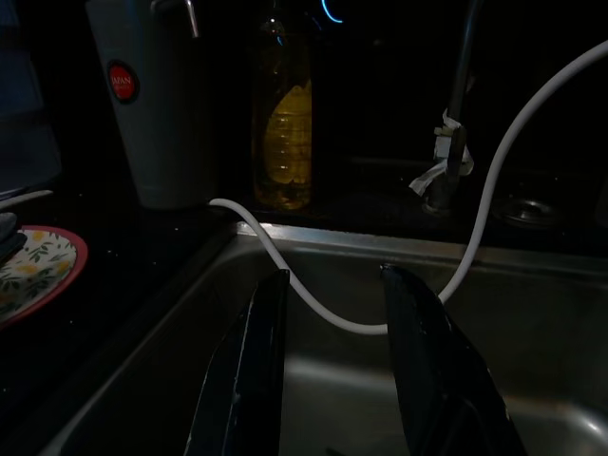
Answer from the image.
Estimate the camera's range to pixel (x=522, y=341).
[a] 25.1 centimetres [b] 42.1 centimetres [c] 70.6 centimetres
b
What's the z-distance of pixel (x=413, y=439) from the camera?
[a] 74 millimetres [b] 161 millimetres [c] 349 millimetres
a
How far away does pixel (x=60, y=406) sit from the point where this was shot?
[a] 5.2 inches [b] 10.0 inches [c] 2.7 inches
b
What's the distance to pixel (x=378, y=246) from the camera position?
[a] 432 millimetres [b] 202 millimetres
a
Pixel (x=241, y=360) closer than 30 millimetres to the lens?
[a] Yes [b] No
b
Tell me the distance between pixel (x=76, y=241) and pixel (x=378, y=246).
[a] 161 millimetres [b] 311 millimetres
b
